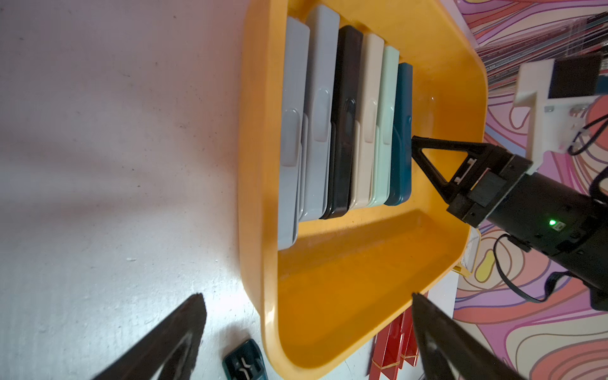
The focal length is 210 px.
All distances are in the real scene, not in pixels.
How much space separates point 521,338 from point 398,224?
54.5cm

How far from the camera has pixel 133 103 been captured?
11.2 cm

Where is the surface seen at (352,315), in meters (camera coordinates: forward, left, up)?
(0.178, -0.041, -0.102)

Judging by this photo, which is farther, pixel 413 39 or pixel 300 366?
pixel 413 39

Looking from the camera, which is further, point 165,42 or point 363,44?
point 363,44

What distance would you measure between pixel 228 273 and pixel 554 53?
0.51m

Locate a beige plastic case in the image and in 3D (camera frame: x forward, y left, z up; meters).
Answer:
(368, 115), at (0.184, -0.056, 0.057)

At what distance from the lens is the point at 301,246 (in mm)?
198

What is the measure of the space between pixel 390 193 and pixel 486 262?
1.846 ft

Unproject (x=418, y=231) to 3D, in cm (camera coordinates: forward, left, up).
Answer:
(33.3, -17.9, -6.6)

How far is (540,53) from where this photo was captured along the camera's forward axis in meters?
0.32

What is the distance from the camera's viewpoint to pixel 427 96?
0.32m

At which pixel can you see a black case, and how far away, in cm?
(345, 115), 16.7 cm

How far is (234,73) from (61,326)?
16.0 centimetres

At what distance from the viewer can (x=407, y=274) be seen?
0.23m

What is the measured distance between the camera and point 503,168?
18.6cm

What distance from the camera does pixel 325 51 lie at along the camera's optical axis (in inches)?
5.77

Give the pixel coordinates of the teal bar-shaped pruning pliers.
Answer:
(402, 131)

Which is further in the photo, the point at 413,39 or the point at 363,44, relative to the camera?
the point at 413,39

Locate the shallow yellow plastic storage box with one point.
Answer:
[253, 164]

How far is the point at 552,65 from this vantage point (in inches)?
7.29
